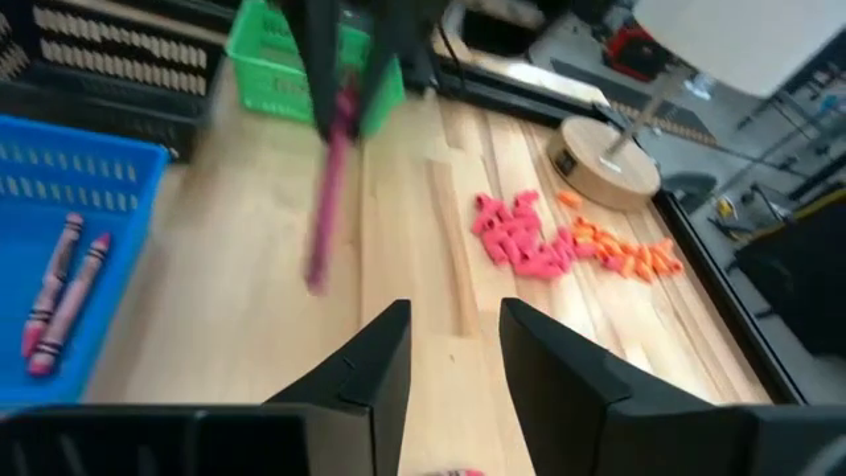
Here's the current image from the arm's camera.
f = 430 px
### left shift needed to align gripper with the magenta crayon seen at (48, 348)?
yes

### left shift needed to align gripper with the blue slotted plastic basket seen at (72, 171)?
yes

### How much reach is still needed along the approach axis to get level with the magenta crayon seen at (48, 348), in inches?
3.3 in

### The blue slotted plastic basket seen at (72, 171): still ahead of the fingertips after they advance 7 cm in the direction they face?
yes

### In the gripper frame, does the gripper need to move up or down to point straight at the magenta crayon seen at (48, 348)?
down

